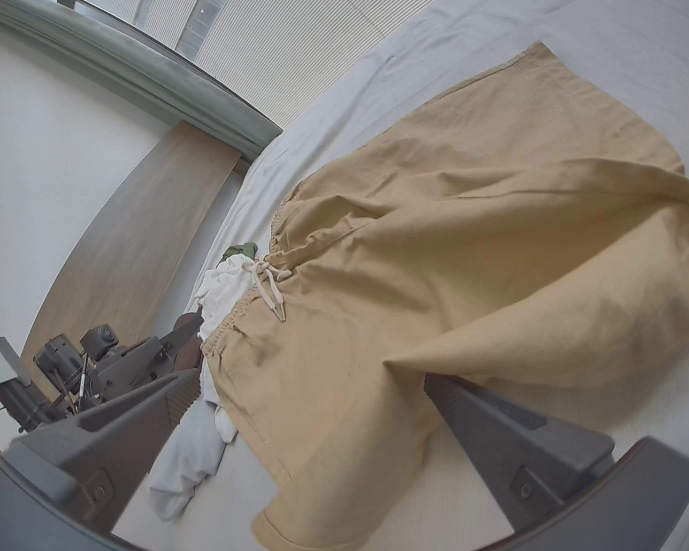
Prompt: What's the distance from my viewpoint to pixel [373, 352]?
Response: 19.0 cm

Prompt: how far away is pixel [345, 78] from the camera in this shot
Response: 68.6 cm

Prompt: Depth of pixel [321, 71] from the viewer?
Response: 85.6 cm

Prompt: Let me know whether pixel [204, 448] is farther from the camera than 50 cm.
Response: Nope

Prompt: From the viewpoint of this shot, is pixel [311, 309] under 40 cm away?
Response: Yep

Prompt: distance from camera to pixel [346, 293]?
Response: 23.8 cm

